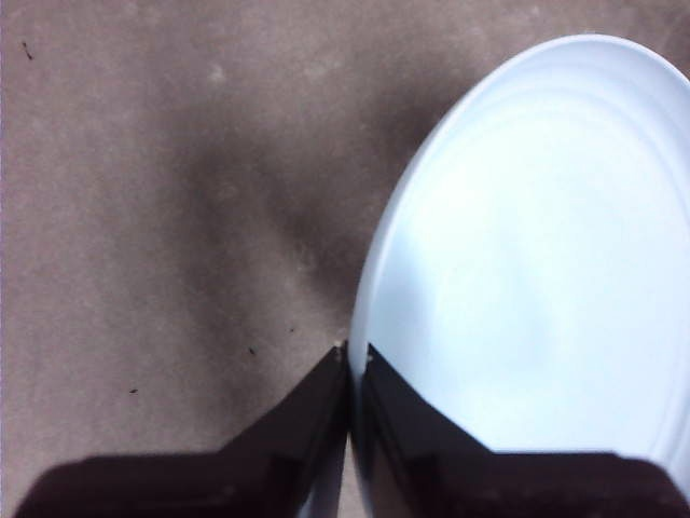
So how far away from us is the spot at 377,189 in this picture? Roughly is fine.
35cm
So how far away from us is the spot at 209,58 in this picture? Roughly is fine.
36cm
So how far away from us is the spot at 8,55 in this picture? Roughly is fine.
35cm
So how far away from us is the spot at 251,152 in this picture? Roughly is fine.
35cm
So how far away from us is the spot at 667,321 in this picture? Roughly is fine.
22cm
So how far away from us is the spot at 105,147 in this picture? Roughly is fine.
34cm
